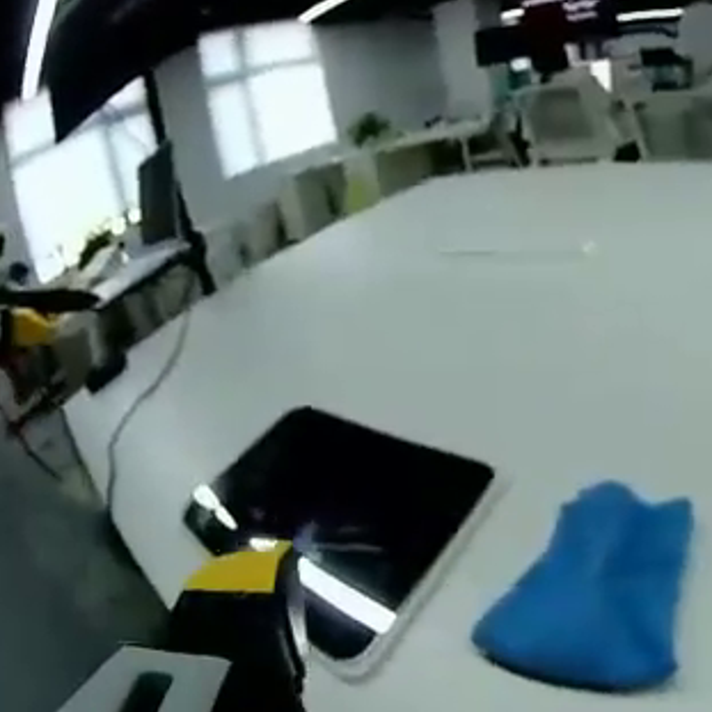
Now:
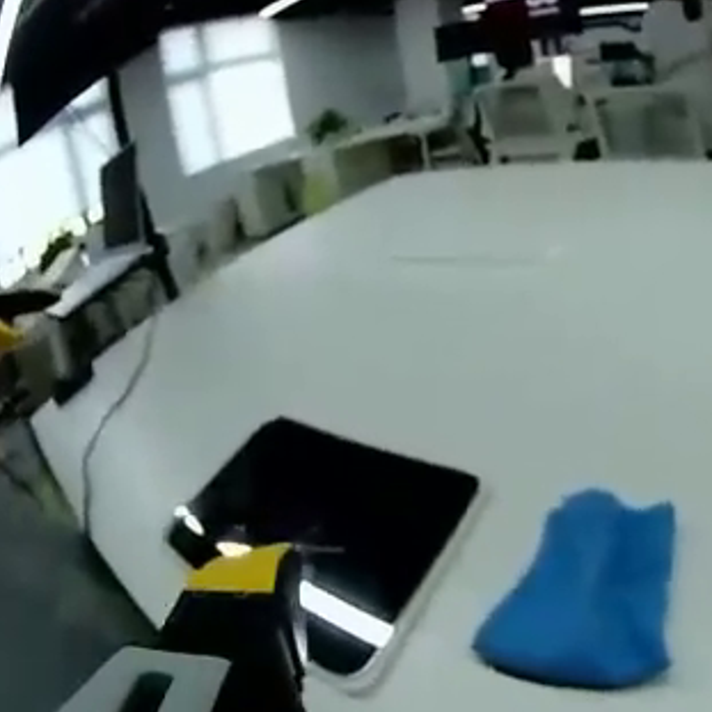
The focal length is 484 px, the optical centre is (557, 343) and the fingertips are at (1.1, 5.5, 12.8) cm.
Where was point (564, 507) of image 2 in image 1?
[578, 500]
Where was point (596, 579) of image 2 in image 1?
[604, 573]
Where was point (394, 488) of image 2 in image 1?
[410, 477]
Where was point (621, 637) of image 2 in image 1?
[627, 635]
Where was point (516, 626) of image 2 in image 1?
[520, 620]
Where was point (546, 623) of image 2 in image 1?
[551, 619]
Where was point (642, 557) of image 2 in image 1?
[652, 552]
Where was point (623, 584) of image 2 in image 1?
[630, 578]
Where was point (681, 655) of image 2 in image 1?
[689, 657]
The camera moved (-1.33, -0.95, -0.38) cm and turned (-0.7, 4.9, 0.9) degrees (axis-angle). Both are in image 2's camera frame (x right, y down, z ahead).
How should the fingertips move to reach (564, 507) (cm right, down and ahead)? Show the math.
In image 1: (578, 500)
Lens distortion: small
With the camera's turn undone = (578, 500) rotated by (0.7, -4.9, -0.9) degrees = (539, 493)
Disparity in x = 539 - 564 = -25 px
Pixels from centre = 539 - 557 = -18 px
Depth = (focal length * move right - pixels from centre * move ahead) / disparity = (484 * (-1.33) - (-18) * (-0.38)) / (-25) = (-643.72 - 6.84) / (-25) = -650.56 / (-25) = 26.0 cm
Right of the camera ~ 0.4 cm
Down from the camera ~ 9.2 cm
From the fingertips = (right, down, depth) - fingertips = (0.4, 9.2, 26.0) - (1.1, 5.5, 12.8) = (-0.7, 3.7, 13.2) cm
Between the fingers? no
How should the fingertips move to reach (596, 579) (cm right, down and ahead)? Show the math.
In image 1: (604, 573)
Lens distortion: large, but it has little effect on this depth
With the camera's turn undone = (604, 573) rotated by (0.7, -4.9, -0.9) degrees = (566, 564)
Disparity in x = 566 - 596 = -30 px
Pixels from centre = 566 - 557 = 9 px
Depth = (focal length * move right - pixels from centre * move ahead) / disparity = (484 * (-1.33) - 9 * (-0.38)) / (-30) = (-643.72 - (-3.42)) / (-30) = -640.3 / (-30) = 21.3 cm
Right of the camera ~ 1.9 cm
Down from the camera ~ 11.4 cm
From the fingertips = (right, down, depth) - fingertips = (1.9, 11.4, 21.3) - (1.1, 5.5, 12.8) = (0.8, 5.9, 8.5) cm
Between the fingers? no
